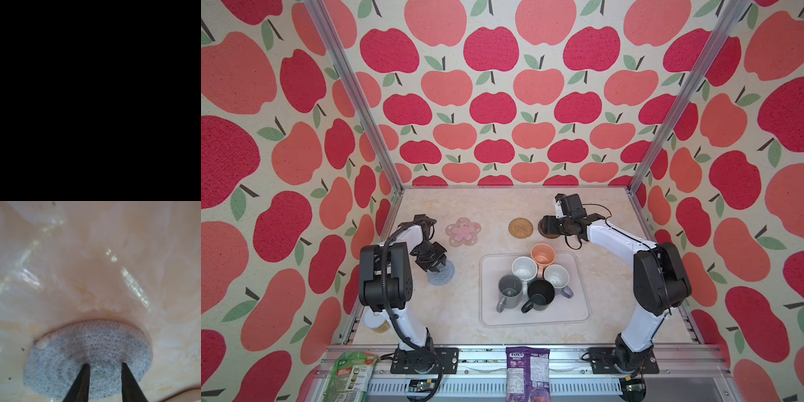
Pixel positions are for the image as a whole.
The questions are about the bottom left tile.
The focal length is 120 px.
The gap between the jaw tips and the grey-blue crocheted coaster at (94, 340) is about 30 mm.
